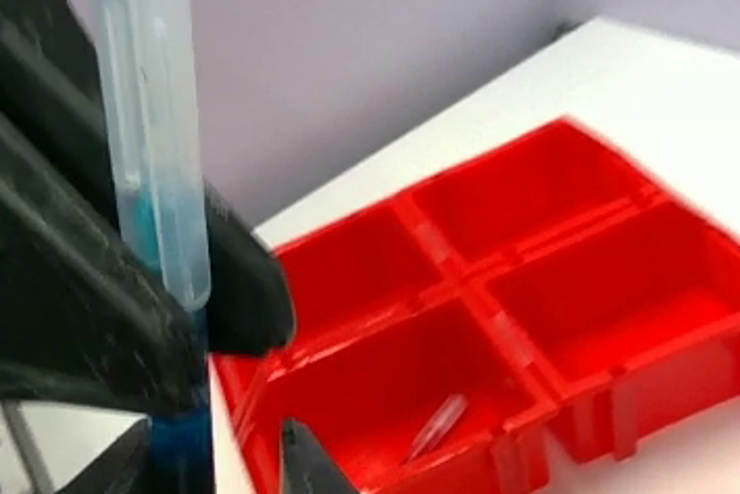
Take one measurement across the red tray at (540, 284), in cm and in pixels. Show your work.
Actual size ≈ 33.5 cm
Edge pixels: (239, 445), (721, 231)
Size in the image = √((721 − 239)² + (445 − 231)²) = 527 px
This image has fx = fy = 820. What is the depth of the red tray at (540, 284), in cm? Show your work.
Depth = focal length × actual size / size in the image = 820 × 33.5 / 527 = 52.1 cm
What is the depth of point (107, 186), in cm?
12.3
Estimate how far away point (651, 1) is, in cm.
76.6
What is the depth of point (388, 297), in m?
0.646
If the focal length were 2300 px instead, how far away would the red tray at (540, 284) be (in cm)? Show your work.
Depth = focal length × actual size / size in the image = 2300 × 33.5 / 527 = 146.2 cm
